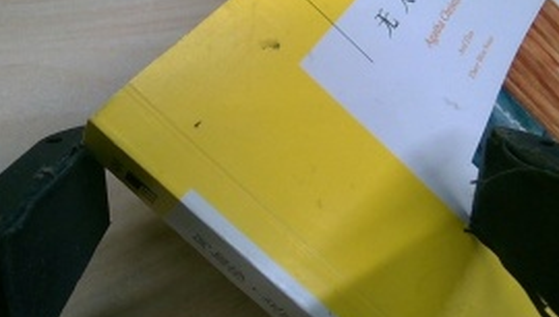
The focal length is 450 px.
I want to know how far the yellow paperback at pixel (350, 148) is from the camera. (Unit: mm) about 90 mm
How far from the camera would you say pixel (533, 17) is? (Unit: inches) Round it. about 5 in
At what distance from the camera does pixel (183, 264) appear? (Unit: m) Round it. about 0.12 m
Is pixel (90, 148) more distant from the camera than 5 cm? yep
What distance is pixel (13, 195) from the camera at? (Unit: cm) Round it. about 6 cm
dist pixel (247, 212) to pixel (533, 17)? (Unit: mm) about 113 mm
